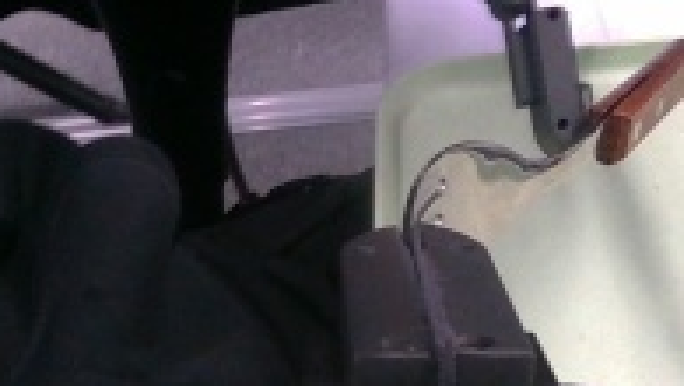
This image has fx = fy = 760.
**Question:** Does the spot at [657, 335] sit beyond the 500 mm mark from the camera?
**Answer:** no

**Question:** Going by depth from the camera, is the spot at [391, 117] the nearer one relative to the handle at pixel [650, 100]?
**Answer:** no

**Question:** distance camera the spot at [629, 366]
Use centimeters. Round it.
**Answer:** 24 cm

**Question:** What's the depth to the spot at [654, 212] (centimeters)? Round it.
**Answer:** 28 cm

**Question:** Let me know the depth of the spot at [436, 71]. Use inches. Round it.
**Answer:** 14 in

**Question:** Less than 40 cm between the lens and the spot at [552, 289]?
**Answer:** yes

